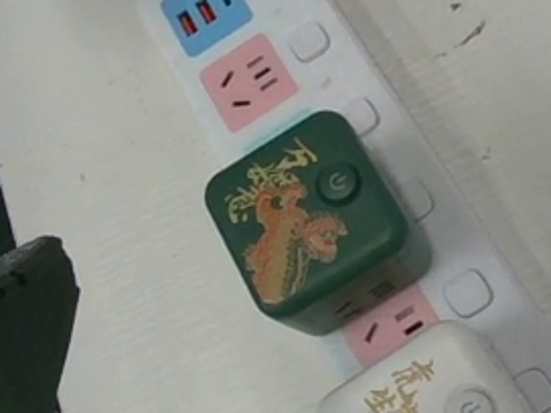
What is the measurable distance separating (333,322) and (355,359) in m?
0.021

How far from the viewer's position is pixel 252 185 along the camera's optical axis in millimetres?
295

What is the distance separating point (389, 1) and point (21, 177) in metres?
0.195

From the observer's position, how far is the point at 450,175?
0.363 metres

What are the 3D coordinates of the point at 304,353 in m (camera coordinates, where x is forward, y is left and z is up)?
(0.364, -0.013, -0.060)

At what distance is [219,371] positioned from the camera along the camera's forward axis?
1.227ft

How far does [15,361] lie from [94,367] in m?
0.272

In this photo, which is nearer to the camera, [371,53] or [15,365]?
[15,365]

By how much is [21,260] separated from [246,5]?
0.267 metres

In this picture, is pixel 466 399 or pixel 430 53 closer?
pixel 466 399

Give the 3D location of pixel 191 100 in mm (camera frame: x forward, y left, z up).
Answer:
(378, 36, 46)

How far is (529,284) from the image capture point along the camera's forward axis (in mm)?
342

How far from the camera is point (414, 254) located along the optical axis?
295 mm

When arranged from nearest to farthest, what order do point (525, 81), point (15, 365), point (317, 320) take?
1. point (15, 365)
2. point (317, 320)
3. point (525, 81)

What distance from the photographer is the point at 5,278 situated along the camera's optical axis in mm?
125

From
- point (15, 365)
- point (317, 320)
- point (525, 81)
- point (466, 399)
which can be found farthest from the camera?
point (525, 81)

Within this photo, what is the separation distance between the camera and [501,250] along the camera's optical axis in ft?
1.145

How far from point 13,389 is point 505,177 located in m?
0.266

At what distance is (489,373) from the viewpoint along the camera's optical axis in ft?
0.843

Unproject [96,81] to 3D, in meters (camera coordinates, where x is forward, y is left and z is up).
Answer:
(0.432, 0.087, 0.061)

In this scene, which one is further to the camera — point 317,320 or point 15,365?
point 317,320

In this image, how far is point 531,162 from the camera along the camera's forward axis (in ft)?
1.159

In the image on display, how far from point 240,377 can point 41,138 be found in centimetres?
15.7
